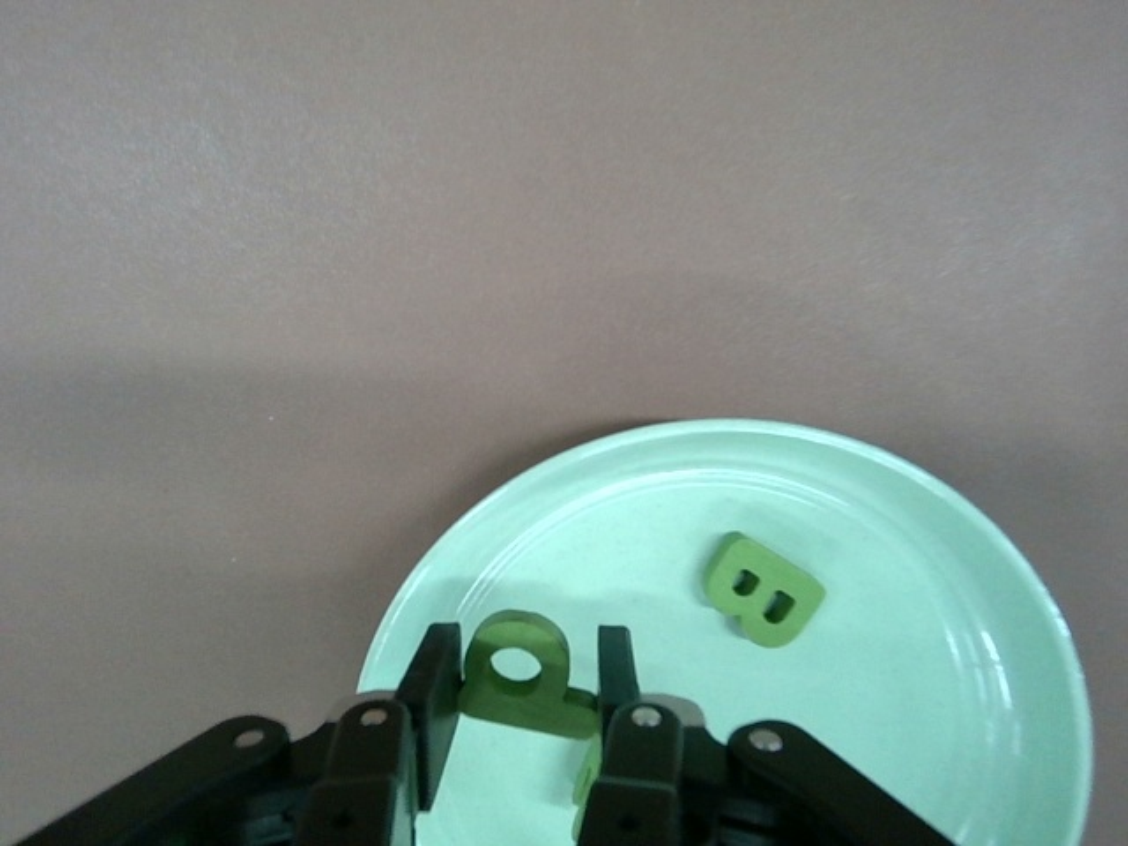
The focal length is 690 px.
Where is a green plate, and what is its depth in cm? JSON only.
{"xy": [935, 670], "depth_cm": 19.7}
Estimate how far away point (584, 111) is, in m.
0.185
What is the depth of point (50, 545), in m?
0.207
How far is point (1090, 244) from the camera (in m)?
0.186
